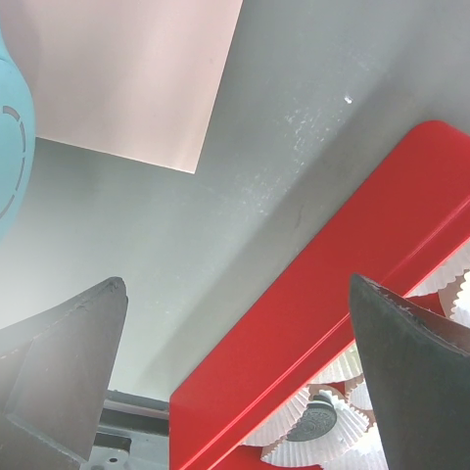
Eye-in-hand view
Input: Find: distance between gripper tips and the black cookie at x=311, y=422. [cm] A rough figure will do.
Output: 18 centimetres
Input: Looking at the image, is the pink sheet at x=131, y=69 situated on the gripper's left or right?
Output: left
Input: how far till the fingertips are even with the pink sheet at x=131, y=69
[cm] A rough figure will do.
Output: 5 centimetres
